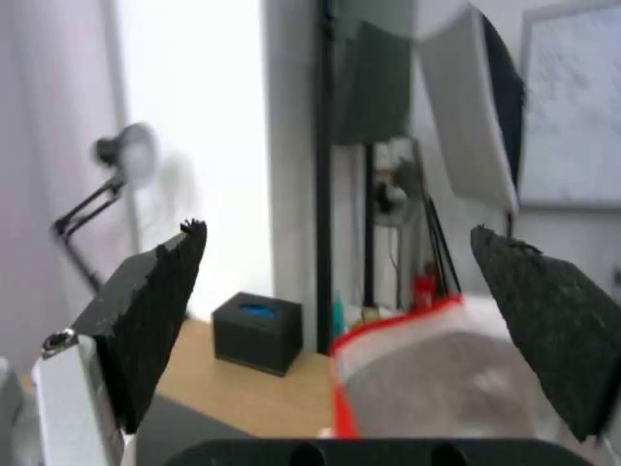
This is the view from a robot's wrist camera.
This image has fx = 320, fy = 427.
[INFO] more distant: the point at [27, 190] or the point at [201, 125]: The point at [27, 190]
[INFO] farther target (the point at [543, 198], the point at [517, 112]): The point at [543, 198]
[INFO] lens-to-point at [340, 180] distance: 117.9 centimeters
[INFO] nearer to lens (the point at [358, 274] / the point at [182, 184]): The point at [182, 184]
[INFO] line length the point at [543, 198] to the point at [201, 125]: 250.2 centimeters
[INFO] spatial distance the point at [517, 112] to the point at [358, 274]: 90.9 centimeters
